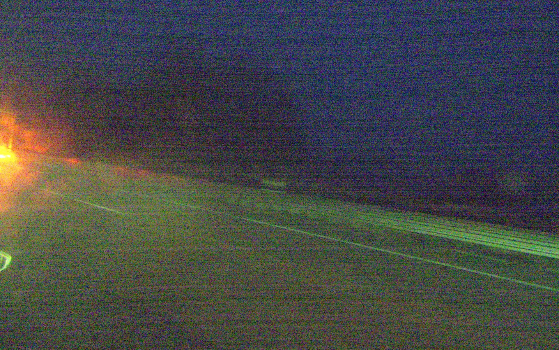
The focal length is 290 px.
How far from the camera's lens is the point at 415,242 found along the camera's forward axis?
438 inches

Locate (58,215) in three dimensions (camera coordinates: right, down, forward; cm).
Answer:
(-543, 76, 701)

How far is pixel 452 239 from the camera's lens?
10.4m

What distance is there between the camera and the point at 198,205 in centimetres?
1263

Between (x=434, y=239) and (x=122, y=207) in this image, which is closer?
(x=122, y=207)

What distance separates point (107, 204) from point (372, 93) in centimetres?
1045

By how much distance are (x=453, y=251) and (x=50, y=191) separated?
1524 centimetres

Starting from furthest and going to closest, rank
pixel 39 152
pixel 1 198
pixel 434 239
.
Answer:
pixel 39 152 → pixel 434 239 → pixel 1 198

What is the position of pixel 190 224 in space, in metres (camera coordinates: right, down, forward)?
(-2.65, 1.16, 8.42)

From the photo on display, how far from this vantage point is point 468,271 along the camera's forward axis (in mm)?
10003

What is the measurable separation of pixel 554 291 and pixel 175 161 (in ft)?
84.8

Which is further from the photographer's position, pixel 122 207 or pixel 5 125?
pixel 5 125

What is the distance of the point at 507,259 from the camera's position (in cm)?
972

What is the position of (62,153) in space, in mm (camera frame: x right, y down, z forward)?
(-29089, -3774, 38203)

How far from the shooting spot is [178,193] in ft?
58.5

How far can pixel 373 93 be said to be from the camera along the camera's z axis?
1.16 meters

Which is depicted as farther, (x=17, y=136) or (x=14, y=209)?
(x=17, y=136)

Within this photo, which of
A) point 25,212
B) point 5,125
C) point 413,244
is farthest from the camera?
point 5,125

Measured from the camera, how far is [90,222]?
682 cm

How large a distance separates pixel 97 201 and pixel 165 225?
149 inches

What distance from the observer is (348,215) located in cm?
1235

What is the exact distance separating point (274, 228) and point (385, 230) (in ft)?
17.2

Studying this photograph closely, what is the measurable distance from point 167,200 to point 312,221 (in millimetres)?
6979
